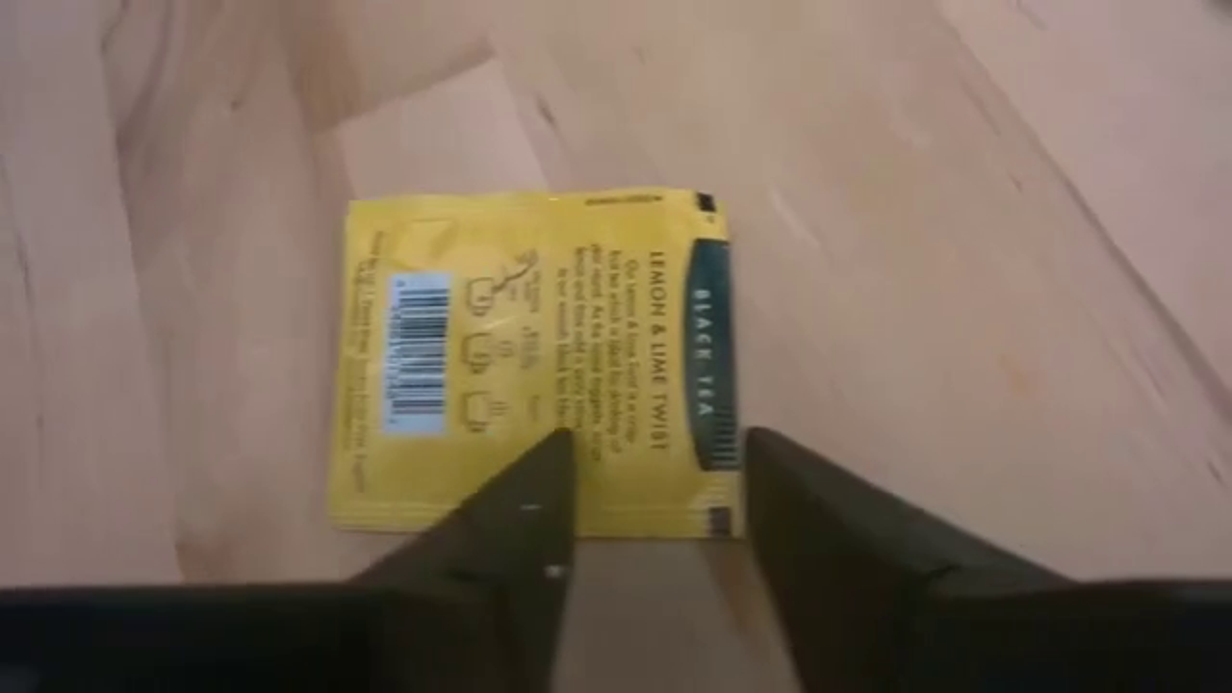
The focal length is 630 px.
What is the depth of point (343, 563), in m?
0.090
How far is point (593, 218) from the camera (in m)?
0.102
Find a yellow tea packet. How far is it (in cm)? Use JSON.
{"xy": [536, 314], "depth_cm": 9.9}
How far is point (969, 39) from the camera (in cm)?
10.6
